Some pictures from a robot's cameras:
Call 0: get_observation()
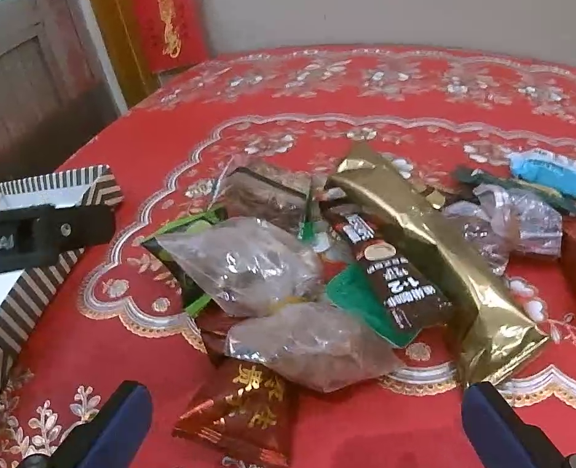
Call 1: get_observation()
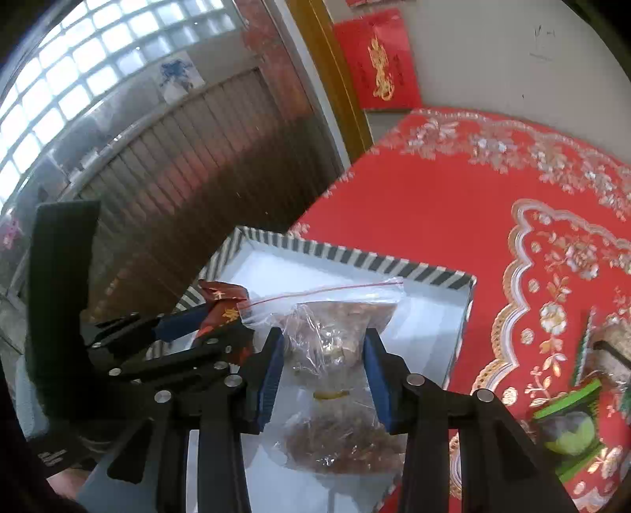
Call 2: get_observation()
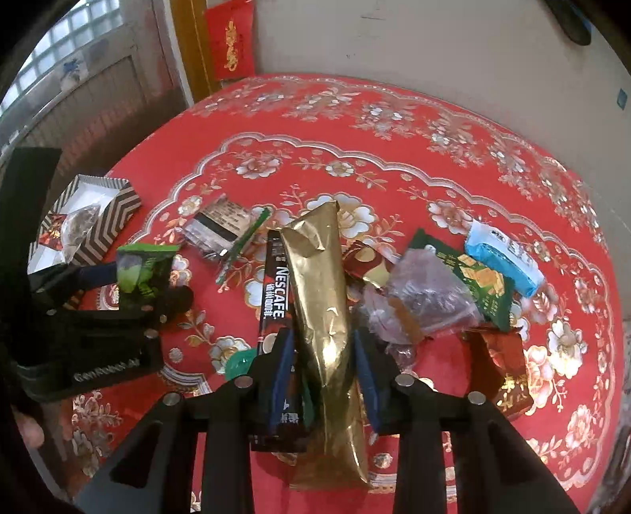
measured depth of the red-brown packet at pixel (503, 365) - 4.0 in
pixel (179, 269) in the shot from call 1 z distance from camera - 15.2 in
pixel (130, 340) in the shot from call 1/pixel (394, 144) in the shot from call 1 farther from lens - pixel (394, 144) in the shot from call 1
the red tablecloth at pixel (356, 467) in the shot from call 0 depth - 5.4 in
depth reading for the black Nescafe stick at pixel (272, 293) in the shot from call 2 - 5.6 in
